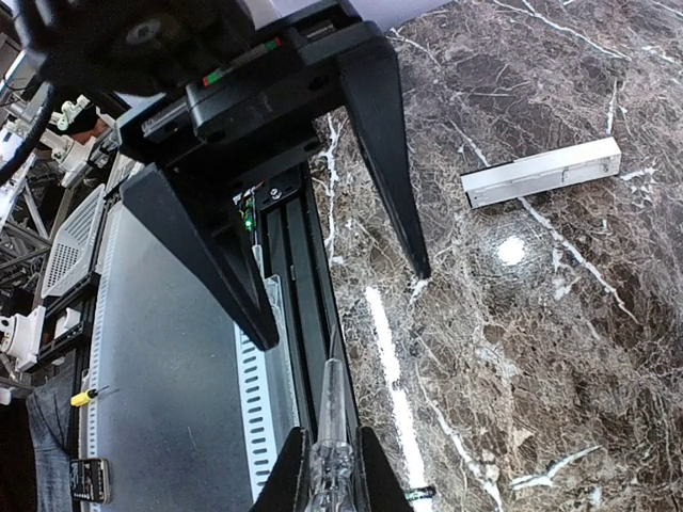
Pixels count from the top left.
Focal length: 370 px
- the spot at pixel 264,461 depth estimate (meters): 0.31
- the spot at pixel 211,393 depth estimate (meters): 0.38
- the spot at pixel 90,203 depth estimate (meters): 0.90
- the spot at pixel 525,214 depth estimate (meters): 0.29
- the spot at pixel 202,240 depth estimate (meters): 0.12
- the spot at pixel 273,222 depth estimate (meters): 0.44
